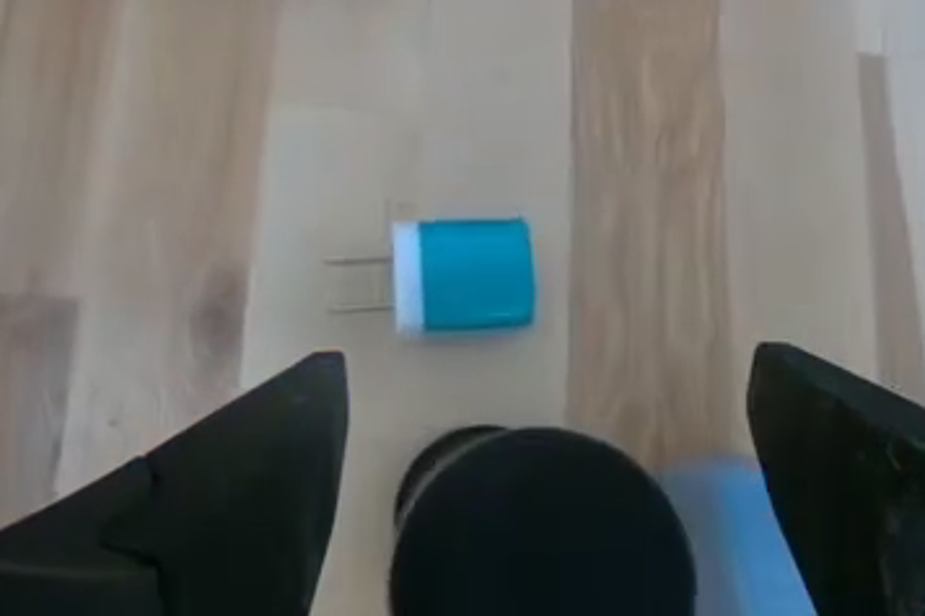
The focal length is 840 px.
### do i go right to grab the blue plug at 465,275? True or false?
false

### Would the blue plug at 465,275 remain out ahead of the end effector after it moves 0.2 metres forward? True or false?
false

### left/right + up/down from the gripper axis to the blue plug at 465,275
0.015 metres left, 0.022 metres down

